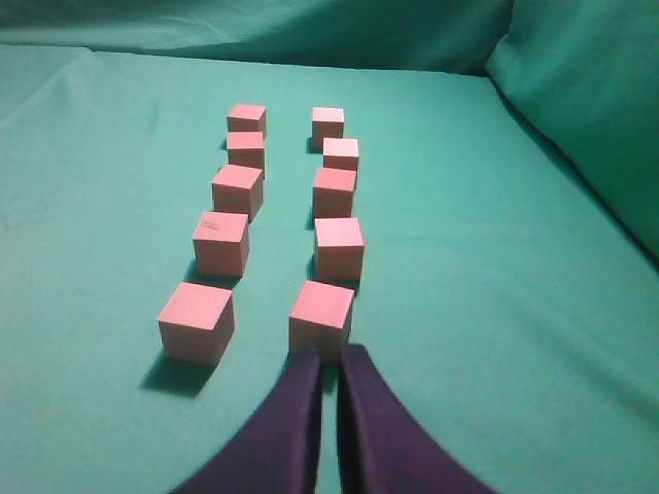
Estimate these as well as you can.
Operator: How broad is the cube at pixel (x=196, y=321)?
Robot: 1.7 inches
